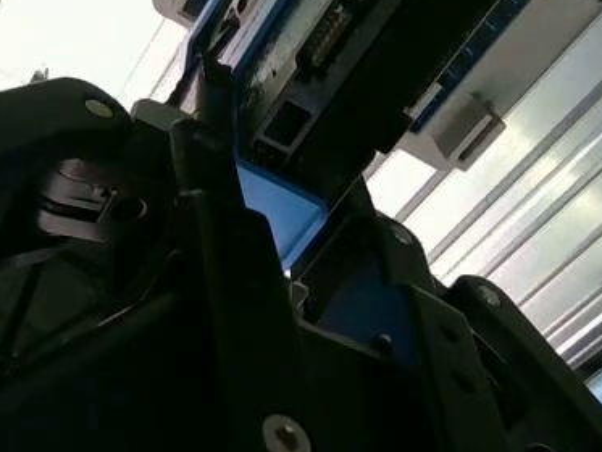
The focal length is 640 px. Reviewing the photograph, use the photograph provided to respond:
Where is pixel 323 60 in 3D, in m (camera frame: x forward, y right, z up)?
(0.123, 0.004, 0.032)

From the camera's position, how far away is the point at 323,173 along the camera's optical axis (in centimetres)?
13.2

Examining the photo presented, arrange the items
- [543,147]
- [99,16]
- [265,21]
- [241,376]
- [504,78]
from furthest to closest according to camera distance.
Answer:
[543,147] → [504,78] → [99,16] → [265,21] → [241,376]

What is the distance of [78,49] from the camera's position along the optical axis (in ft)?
1.13

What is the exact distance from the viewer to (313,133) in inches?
5.06

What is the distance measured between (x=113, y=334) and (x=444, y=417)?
1.63 inches

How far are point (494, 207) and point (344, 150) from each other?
0.33m

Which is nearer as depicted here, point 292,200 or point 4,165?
point 4,165

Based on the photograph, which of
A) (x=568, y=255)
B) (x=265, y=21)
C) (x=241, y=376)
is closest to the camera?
(x=241, y=376)

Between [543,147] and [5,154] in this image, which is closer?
[5,154]

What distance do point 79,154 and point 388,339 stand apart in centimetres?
5.6

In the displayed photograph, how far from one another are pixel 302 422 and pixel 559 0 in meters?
0.34

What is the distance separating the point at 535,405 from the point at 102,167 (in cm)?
7.9

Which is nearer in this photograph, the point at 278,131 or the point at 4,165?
the point at 4,165

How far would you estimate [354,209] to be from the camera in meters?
0.14

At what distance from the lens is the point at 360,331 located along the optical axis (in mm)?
112

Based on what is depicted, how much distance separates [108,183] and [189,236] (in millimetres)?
23

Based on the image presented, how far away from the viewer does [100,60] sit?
0.35 metres

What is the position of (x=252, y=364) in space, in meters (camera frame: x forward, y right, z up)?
(0.072, -0.005, -0.015)

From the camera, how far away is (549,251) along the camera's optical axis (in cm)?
45.9

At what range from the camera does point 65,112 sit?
0.10 meters

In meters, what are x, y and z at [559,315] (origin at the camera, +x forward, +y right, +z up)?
(0.496, 0.186, -0.064)

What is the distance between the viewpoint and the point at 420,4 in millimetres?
117
